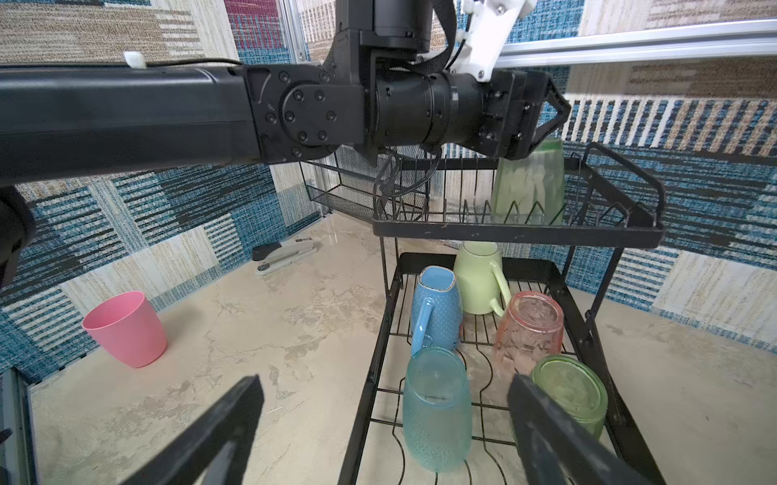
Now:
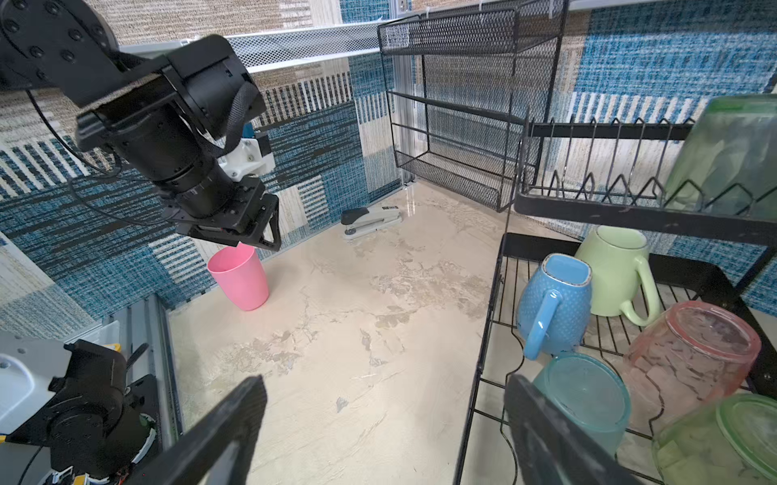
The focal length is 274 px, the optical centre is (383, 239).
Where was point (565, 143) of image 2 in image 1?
[442, 174]
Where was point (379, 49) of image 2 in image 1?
hidden
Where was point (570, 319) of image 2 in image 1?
[444, 320]
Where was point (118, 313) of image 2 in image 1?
out of view
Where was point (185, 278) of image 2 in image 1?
[58, 343]
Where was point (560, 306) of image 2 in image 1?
[434, 311]
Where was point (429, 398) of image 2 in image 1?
[334, 419]
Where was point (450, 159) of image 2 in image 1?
[360, 191]
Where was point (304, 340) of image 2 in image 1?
[205, 387]
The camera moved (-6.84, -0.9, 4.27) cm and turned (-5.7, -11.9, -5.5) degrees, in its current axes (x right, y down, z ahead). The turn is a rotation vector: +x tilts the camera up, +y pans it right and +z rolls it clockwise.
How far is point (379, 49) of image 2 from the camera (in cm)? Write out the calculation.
Match in image 1: hidden, so can't triangulate
Depth by eye ≈ 59.2 cm
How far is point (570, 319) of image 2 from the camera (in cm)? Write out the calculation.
Match in image 1: (444, 320)
Lens distortion: small
Corrected for the turn = (444, 320) rotated by (5.7, 11.9, 5.5) degrees = (498, 304)
Parallax in x = 498 - 570 = -72 px
Pixels from centre = 498 - 383 = 115 px
Depth = (focal length · move right - pixels from centre · move ahead) / parallax = (274 · (-6.84) - 115 · 4.27) / (-72) = (-1874.16 - 491.05) / (-72) = -2365.21 / (-72) = 32.9 cm
